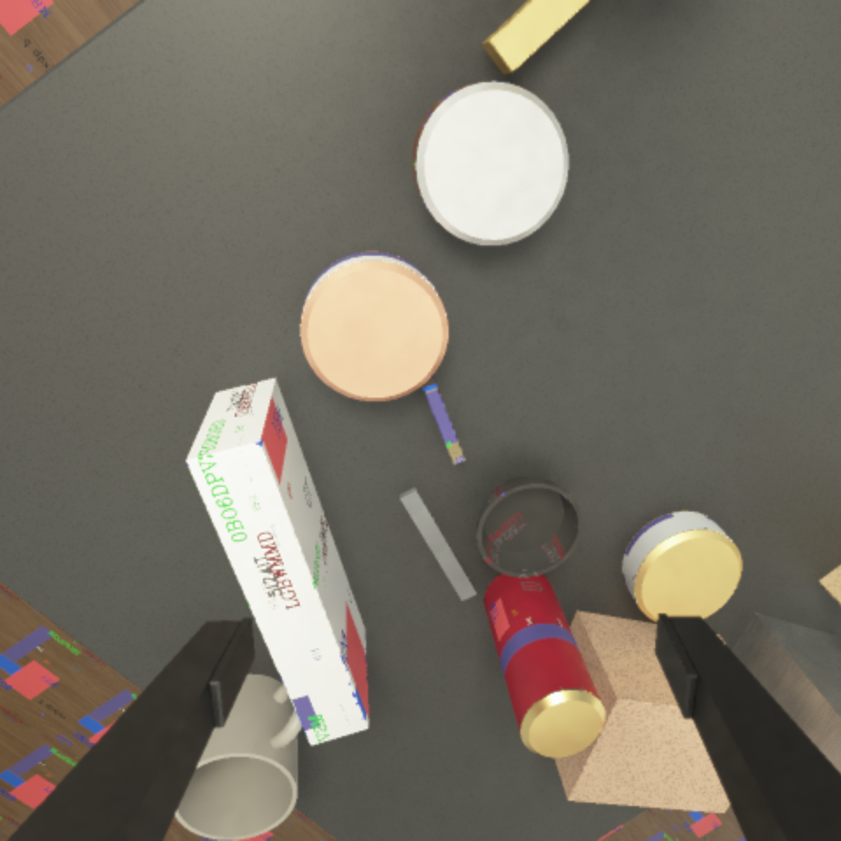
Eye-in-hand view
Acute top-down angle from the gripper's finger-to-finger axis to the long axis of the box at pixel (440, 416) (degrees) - 71°
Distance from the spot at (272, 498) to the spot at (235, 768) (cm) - 28.0 centimeters
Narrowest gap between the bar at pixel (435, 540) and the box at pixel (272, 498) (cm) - 5.3 centimeters
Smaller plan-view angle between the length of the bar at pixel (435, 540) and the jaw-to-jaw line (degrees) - 64°
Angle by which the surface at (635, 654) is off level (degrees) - 90°
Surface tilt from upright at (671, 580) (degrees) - 90°
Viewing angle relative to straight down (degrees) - 24°
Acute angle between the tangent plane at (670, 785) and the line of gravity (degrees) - 90°
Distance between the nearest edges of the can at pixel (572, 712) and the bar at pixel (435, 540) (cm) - 0.6 centimeters
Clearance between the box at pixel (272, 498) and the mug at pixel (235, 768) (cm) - 0.6 centimeters
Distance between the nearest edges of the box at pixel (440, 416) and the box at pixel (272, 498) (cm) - 8.7 centimeters
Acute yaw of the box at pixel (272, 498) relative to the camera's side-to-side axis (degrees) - 76°
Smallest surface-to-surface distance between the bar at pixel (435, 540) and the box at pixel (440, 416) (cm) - 3.4 centimeters
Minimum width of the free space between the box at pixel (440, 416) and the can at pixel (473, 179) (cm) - 9.2 centimeters
